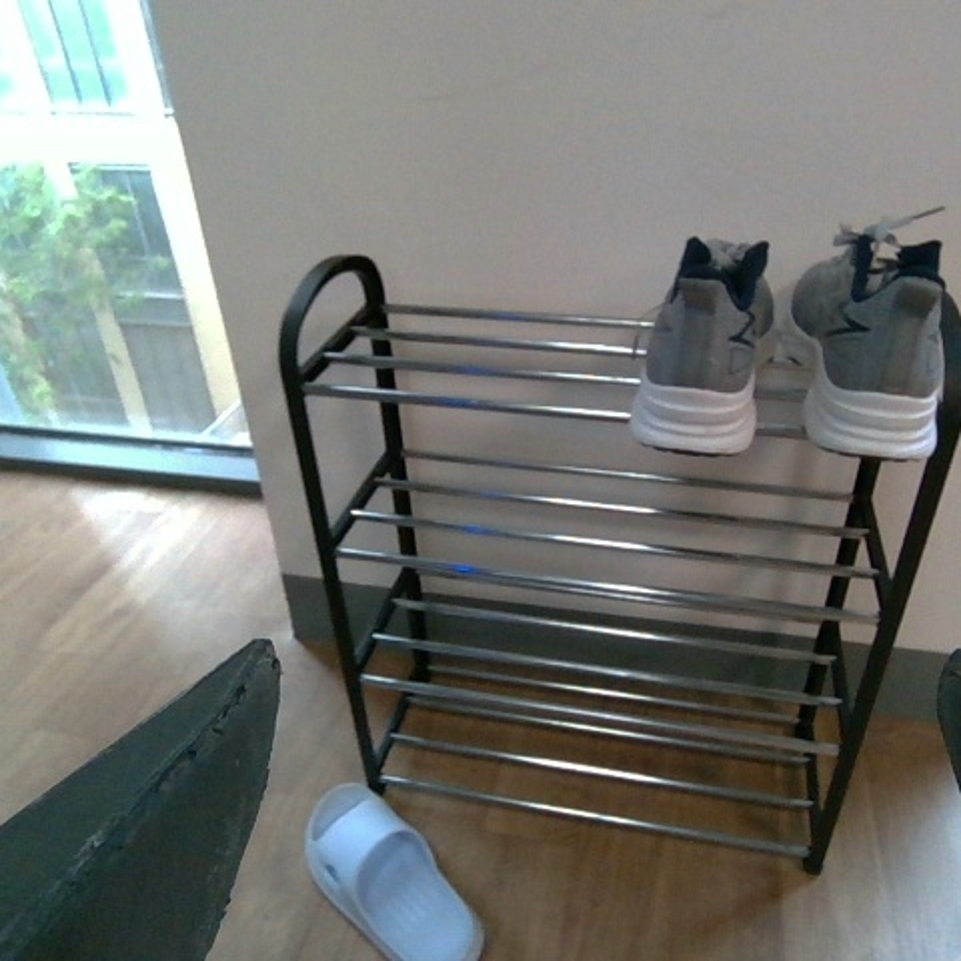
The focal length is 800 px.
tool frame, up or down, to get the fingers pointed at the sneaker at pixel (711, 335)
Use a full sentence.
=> For pointing at the sneaker at pixel (711, 335), the required vertical shift in the tool frame is down.
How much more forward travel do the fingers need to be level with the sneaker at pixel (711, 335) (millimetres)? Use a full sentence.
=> The gripper's remaining advance to be level with the sneaker at pixel (711, 335) is 372 millimetres.
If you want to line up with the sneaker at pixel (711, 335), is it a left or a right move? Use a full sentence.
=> Relative to the gripper, the sneaker at pixel (711, 335) is on the right.
